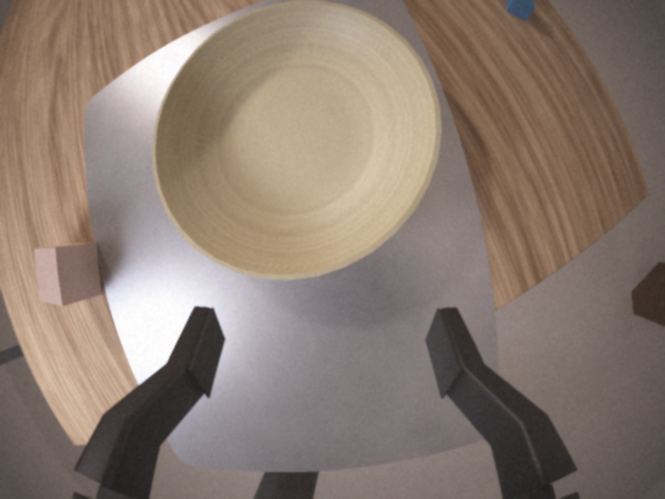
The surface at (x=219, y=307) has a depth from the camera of 20 cm.
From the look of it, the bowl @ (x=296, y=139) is 18 cm from the camera.
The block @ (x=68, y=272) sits 17 cm from the camera.
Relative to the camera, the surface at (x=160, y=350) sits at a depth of 21 cm.
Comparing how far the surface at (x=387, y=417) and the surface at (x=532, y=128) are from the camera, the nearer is the surface at (x=532, y=128).
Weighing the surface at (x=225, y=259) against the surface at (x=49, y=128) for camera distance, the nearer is the surface at (x=225, y=259).
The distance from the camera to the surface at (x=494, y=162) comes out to 17 cm.
